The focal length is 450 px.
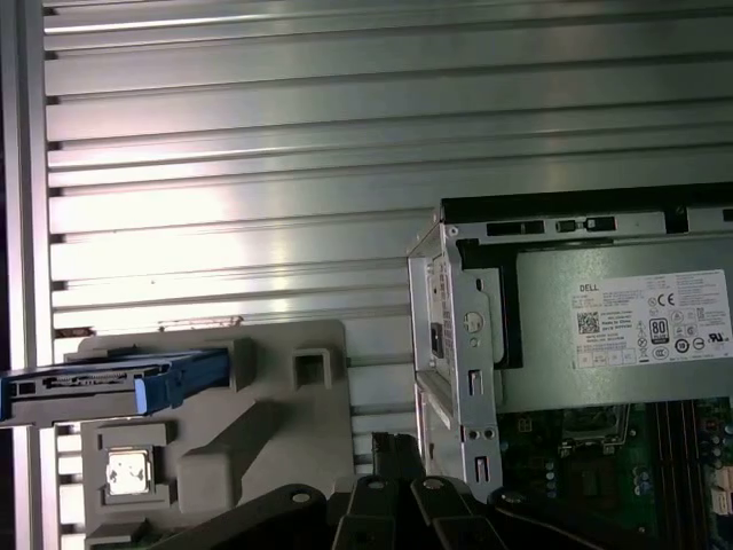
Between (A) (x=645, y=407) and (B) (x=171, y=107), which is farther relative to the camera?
(B) (x=171, y=107)

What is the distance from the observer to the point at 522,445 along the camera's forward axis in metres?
0.348

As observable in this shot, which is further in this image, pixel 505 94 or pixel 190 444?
pixel 505 94

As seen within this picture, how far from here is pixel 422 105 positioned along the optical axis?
15.12 inches

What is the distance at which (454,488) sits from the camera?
0.111 meters

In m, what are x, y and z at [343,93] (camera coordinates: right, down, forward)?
(-0.020, -0.160, 0.384)

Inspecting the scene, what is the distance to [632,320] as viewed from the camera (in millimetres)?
217

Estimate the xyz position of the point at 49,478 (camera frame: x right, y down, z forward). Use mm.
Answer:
(-259, 161, 366)

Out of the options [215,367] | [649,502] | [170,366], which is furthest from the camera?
[649,502]

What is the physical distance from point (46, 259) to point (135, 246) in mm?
75

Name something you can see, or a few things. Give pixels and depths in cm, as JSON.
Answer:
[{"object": "open computer case", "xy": [458, 378], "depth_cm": 20.1}, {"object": "slatted table", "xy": [228, 171], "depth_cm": 38.1}, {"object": "grey fixture", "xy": [285, 440], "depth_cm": 36.4}, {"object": "disk", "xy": [116, 385], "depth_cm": 21.8}]

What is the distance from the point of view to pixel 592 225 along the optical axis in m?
0.209

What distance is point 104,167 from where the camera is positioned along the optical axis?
0.380m

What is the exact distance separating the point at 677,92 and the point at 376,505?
44.5cm

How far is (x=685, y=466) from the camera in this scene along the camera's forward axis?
1.138 feet

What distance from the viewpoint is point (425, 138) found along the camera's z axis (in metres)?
0.383

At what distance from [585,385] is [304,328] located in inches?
8.63

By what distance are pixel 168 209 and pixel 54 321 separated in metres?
0.133
